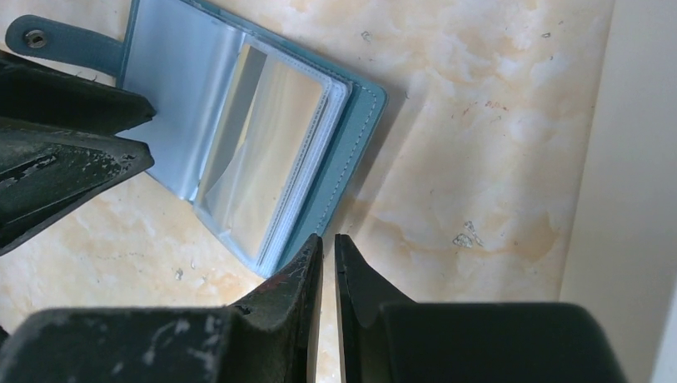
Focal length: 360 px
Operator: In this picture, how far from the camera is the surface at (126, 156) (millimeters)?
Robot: approximately 158mm
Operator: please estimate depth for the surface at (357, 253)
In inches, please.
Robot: approximately 4.6in
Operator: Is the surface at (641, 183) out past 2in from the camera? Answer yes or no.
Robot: yes
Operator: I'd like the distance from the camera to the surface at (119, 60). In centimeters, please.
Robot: approximately 20.3cm
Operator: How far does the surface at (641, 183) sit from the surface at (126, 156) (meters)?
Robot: approximately 0.201m
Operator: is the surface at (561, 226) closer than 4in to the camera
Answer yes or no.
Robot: no
